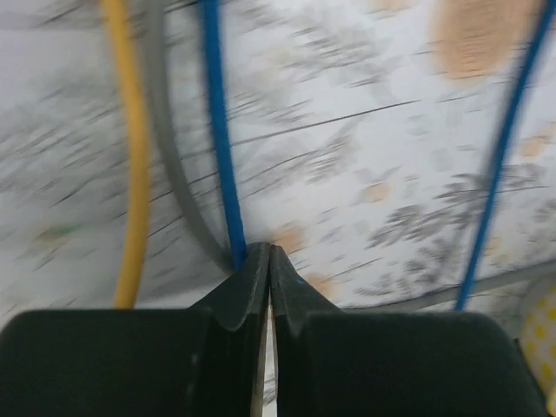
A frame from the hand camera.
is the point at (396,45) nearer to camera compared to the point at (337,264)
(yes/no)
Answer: yes
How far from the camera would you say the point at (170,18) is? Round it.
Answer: ~4 inches
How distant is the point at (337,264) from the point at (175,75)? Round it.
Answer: ~4 inches
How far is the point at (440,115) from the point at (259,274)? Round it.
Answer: ~4 inches
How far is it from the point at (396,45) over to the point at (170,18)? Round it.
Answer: ~3 inches
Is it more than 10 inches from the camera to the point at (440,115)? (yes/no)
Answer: no
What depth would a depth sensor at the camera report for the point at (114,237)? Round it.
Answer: ~5 inches
